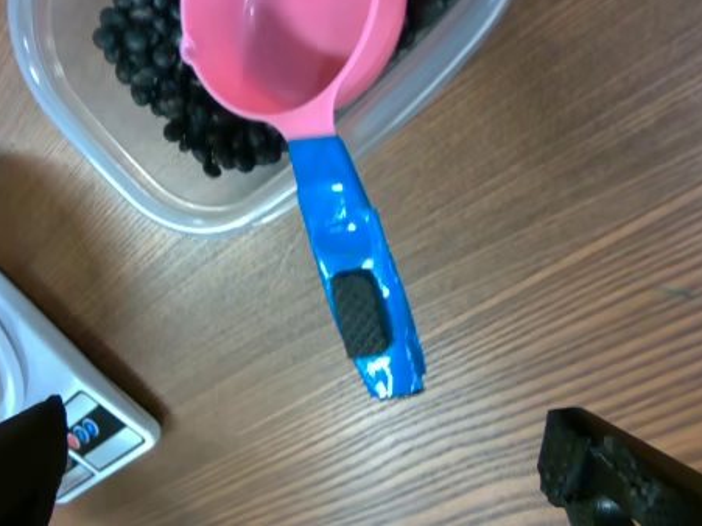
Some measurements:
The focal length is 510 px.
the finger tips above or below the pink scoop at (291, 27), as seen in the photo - below
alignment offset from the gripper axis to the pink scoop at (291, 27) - left 0.7 centimetres, up 6.7 centimetres
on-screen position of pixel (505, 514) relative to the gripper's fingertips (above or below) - below
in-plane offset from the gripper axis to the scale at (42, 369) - left 17.4 centimetres, down 13.5 centimetres
